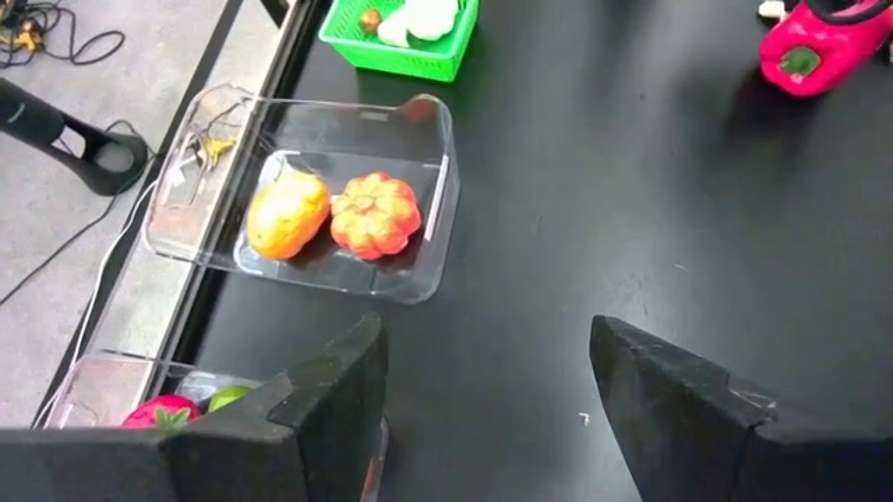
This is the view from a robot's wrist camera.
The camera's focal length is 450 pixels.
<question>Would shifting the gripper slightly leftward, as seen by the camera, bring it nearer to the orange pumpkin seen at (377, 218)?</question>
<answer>yes</answer>
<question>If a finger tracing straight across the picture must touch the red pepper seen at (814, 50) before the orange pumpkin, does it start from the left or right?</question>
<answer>right</answer>
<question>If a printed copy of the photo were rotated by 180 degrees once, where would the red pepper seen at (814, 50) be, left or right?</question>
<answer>left</answer>
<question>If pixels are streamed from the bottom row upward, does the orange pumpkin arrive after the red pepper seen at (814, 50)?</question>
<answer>no</answer>
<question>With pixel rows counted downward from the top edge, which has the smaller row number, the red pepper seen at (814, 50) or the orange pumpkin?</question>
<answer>the red pepper</answer>
